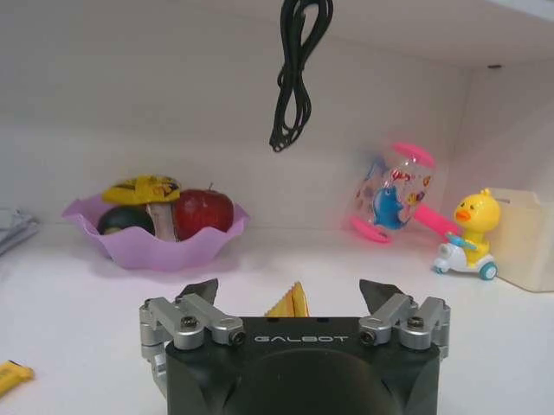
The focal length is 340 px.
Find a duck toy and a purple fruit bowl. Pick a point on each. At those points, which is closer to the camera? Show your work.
Duck toy: at (464, 254), depth ~ 46.6 cm
Purple fruit bowl: at (135, 250), depth ~ 35.1 cm
Compare the depths: 35.1 < 46.6
Closer to the camera: purple fruit bowl
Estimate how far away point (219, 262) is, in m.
0.426
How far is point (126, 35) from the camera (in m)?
0.453
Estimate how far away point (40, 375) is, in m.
0.216
